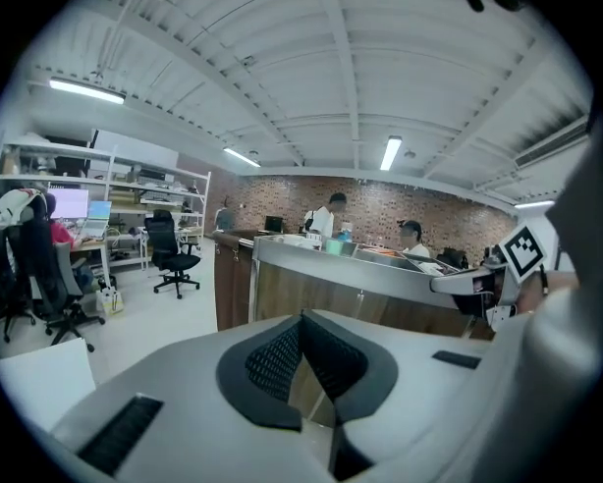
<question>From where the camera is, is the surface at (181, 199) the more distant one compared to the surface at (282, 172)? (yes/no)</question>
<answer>No</answer>
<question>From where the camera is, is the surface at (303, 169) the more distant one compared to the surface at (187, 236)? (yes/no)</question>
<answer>Yes</answer>
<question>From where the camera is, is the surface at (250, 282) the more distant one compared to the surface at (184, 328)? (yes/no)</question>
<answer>No</answer>
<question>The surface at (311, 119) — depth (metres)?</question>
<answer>2.04</answer>
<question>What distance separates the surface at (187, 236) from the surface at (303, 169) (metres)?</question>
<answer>3.24</answer>
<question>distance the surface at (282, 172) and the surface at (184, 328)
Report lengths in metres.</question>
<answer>4.14</answer>
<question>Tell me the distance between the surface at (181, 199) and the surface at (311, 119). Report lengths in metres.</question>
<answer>3.36</answer>
